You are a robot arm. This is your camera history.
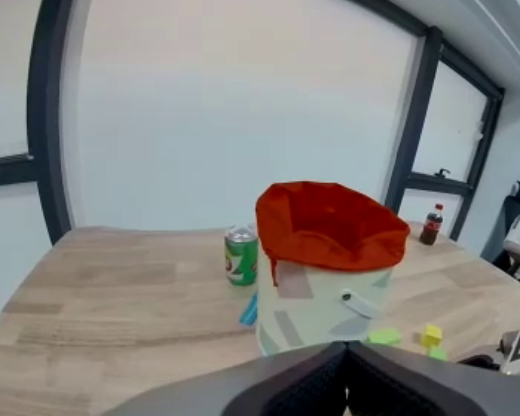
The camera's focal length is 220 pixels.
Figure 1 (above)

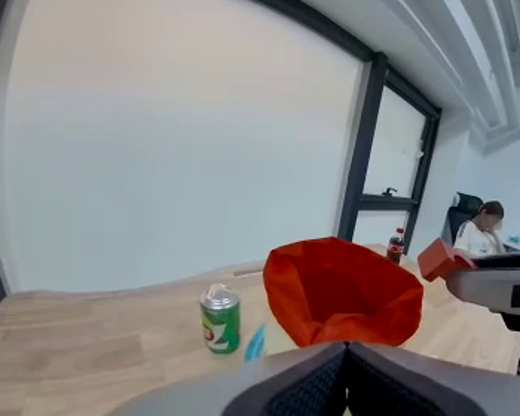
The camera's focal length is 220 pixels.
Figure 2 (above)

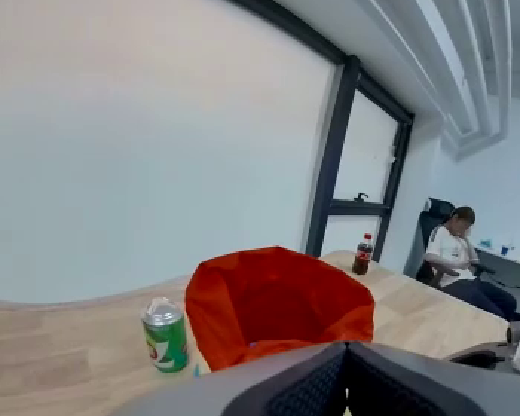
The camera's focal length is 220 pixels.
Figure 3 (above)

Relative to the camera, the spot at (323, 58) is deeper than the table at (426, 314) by sixty-one centimetres.
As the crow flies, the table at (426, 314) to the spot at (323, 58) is one hundred thirty-one centimetres.
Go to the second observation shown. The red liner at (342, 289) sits thirty centimetres from the camera.
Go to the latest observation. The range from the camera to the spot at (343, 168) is one hundred thirty-eight centimetres.
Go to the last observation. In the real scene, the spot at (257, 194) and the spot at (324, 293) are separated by eighty-seven centimetres, point to point.
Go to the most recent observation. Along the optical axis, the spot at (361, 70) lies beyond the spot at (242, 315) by eighty-nine centimetres.
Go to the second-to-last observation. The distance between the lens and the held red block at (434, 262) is fifteen centimetres.
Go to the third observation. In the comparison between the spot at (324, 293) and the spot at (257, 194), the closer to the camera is the spot at (324, 293).
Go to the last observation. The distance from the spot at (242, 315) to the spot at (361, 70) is one hundred forty-five centimetres.
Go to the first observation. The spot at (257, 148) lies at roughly one hundred one centimetres from the camera.
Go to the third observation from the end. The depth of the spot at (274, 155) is one hundred three centimetres.
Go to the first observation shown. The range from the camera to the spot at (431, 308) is thirty-six centimetres.
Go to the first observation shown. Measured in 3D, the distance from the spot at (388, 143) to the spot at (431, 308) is one hundred one centimetres.
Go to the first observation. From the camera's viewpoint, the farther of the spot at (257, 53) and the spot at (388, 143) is the spot at (388, 143).
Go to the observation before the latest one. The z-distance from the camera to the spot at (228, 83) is eighty-eight centimetres.
